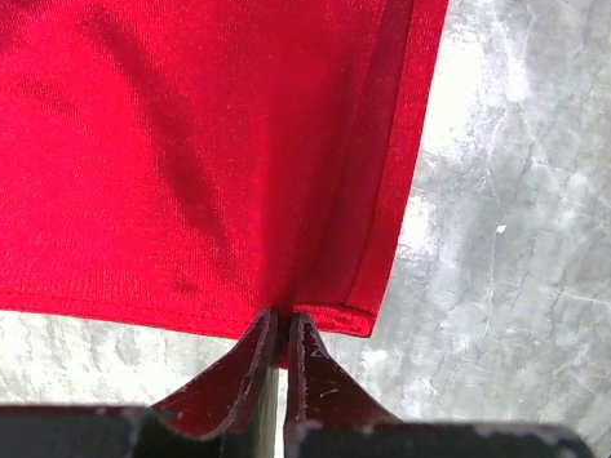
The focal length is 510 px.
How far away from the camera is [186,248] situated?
0.516 feet

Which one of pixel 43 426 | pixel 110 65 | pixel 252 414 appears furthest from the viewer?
pixel 110 65

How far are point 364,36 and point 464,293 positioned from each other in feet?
0.277

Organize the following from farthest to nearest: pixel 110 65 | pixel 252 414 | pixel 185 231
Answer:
1. pixel 185 231
2. pixel 110 65
3. pixel 252 414

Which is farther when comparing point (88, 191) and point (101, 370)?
point (101, 370)

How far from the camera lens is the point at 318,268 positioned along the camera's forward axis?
158mm

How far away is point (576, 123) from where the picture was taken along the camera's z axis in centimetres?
13.6

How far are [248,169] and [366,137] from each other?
34mm

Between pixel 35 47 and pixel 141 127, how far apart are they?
0.032 metres

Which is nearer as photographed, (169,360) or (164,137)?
(164,137)

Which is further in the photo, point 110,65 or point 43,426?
point 110,65

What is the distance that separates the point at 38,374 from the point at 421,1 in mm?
182

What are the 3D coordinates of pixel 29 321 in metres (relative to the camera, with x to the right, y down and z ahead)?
(-0.098, 0.033, 0.177)

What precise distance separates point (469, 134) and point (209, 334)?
4.11 inches

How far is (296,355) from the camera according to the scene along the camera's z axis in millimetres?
104

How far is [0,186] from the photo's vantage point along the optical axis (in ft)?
0.498

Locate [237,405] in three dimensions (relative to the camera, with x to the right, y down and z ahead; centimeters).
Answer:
(-1.1, 2.8, 7.9)

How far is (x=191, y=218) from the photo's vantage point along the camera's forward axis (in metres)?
0.153

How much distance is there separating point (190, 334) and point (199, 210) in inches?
1.97

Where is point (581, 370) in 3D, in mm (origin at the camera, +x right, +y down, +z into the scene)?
(97, 50, 173)

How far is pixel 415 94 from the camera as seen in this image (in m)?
0.134

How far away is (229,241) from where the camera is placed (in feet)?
0.510

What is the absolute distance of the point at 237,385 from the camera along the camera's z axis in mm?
88
